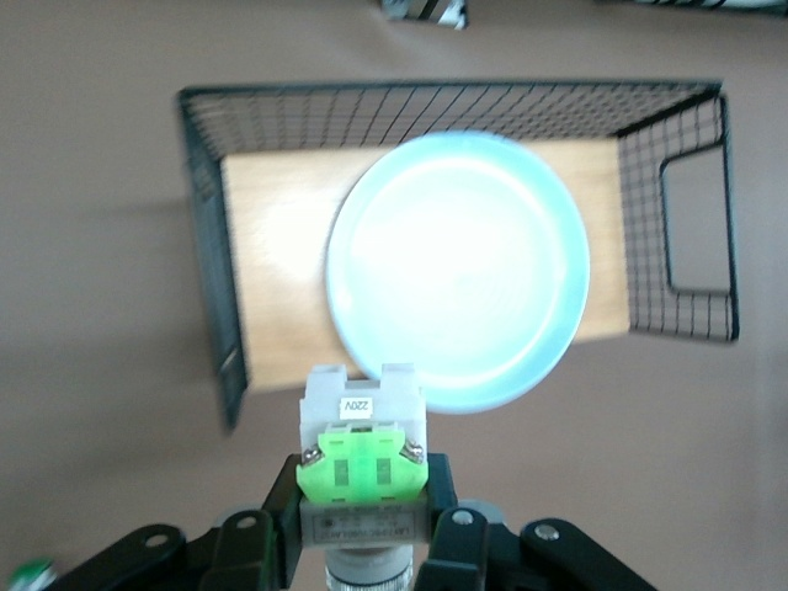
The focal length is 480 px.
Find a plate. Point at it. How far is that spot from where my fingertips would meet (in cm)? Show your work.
Where the fingertips would meet: at (367, 481), depth: about 16.4 cm
Plate: at (458, 253), depth: about 33.5 cm
Ahead = object depth - fingertip depth = 33.5 - 16.4 = 17.1 cm
Right of the fingertips: about 5.3 cm
Down from the fingertips: about -9.6 cm
Straight-line distance = sqrt(ahead^2 + right^2 + down^2) = sqrt(17.1^2 + 5.3^2 + (-9.6)^2) = 20.3 cm
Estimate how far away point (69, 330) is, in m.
0.422
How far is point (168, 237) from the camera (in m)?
0.438
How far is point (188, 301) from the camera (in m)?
0.445
